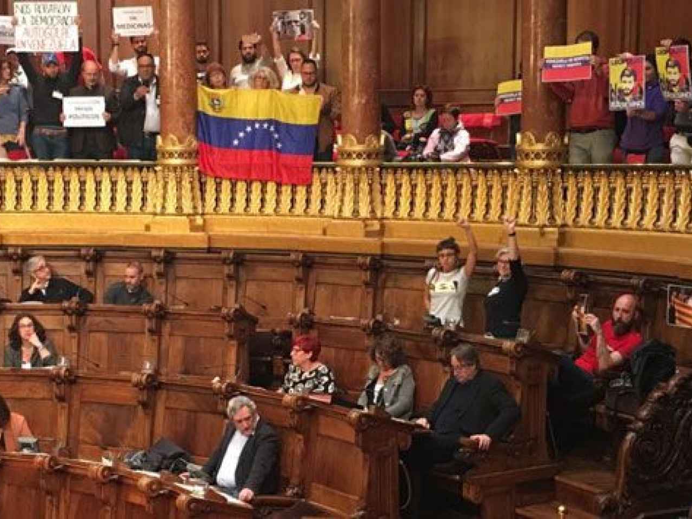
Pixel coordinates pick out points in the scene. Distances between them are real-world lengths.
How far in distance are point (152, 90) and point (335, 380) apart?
393 centimetres

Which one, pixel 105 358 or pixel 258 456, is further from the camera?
pixel 105 358

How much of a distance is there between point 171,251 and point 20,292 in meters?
1.36

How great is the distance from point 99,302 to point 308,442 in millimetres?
4625

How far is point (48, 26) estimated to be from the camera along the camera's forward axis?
39.1ft

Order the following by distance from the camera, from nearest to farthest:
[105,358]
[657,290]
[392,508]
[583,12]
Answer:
[392,508], [657,290], [105,358], [583,12]

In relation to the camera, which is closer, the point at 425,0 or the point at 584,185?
the point at 584,185

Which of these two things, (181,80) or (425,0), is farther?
(425,0)

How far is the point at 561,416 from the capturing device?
8259 mm

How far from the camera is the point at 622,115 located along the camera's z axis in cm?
1068

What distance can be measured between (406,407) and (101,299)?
4.41 m

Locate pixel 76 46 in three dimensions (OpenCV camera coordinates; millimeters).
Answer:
(-2260, -1789, 11925)

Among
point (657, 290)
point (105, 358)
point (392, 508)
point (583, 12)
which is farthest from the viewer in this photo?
point (583, 12)

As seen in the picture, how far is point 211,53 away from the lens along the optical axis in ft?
49.8

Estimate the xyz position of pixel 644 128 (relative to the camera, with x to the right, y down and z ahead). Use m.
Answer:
(2.13, -0.94, 10.22)

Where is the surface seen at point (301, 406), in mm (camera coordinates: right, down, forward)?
(-237, 790, 7669)

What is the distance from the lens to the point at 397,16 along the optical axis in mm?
14641

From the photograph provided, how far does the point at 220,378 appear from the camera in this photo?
9498mm

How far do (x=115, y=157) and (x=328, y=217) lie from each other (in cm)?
245

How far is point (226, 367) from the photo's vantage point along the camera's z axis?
9.80 m

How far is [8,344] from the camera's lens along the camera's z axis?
10040 millimetres

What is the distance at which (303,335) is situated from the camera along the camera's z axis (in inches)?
357

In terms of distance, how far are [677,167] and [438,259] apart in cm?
191
